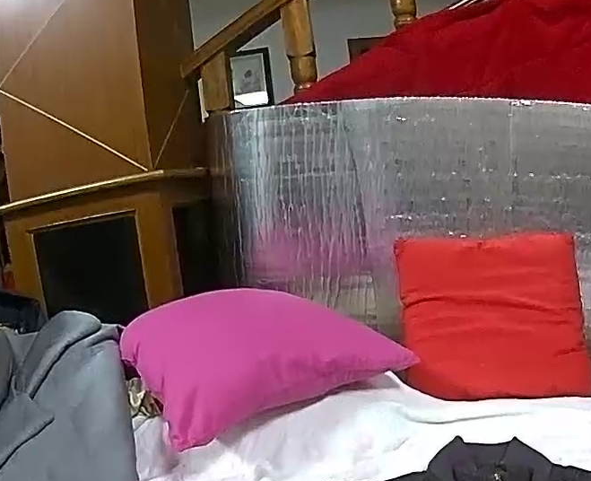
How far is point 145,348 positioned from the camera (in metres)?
0.830

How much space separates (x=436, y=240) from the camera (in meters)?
1.220

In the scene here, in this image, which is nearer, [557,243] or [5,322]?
[5,322]

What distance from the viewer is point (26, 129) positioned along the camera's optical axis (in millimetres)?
1149

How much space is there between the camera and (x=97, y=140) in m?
1.122

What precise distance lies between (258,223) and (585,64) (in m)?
0.861

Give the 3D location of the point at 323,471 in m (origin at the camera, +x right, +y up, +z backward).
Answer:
(0.043, -0.331, -0.745)

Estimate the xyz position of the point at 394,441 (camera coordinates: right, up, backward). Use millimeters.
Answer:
(155, -301, -792)

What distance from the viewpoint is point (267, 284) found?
4.321ft

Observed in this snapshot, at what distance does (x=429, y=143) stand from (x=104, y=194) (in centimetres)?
70.2

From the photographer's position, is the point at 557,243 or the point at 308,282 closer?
the point at 557,243

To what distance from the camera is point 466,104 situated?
1167 mm

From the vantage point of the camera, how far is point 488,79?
3.832 feet

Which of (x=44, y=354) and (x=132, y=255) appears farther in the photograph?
(x=132, y=255)

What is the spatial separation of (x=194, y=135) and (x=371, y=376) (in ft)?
2.590

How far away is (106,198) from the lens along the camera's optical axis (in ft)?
3.679

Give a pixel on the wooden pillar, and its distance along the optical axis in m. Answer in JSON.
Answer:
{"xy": [78, 29], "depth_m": 1.103}

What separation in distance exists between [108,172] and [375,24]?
144.50 inches
